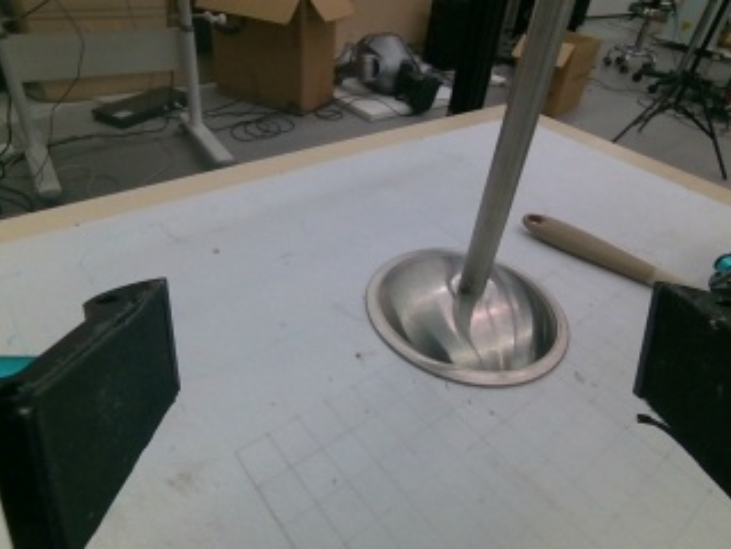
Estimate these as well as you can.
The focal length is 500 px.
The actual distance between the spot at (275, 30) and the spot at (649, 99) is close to 2.34 m.
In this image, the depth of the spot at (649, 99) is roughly 3.06 m.
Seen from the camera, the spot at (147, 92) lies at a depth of 2.27 m.
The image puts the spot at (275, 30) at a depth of 2.12 m.
